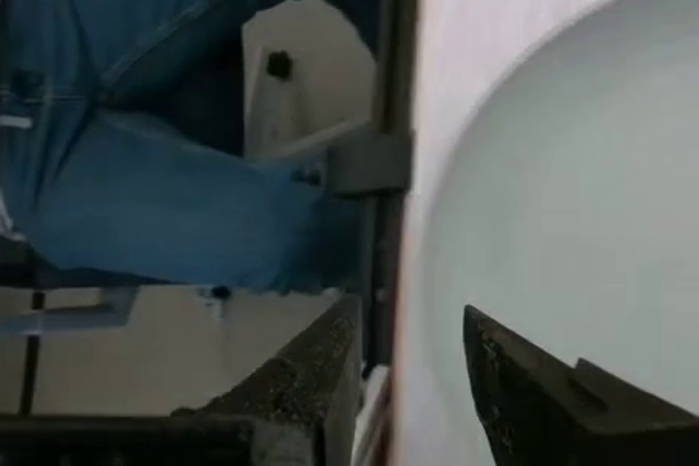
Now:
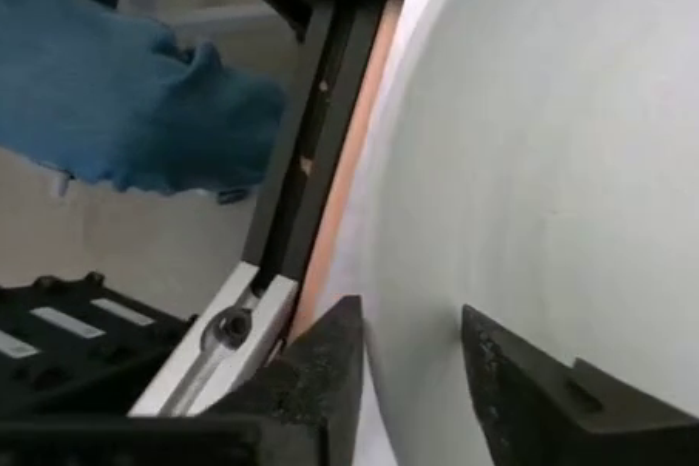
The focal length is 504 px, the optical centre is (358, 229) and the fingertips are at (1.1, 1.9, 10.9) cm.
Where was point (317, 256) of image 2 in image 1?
[396, 319]
